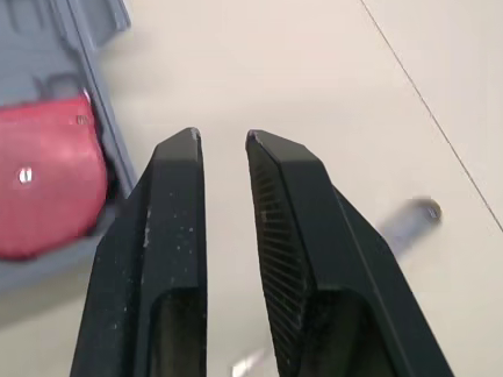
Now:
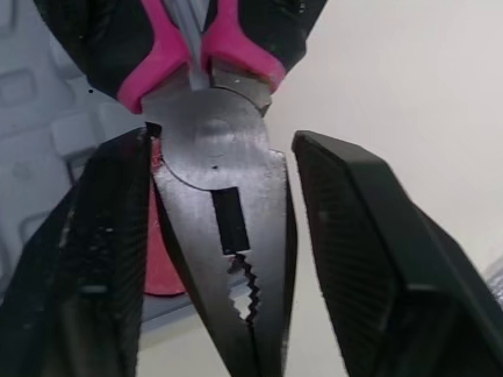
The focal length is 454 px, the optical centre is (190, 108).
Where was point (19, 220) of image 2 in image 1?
out of view
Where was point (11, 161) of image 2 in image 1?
out of view
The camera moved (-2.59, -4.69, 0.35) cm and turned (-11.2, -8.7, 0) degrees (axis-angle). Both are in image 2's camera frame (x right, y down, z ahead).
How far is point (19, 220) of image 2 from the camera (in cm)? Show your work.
Same point in image 1: out of view, so can't triangulate
Depth by eye: about 16.9 cm
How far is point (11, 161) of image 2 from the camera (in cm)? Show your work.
Same point in image 1: out of view, so can't triangulate
Depth by eye: about 17.5 cm
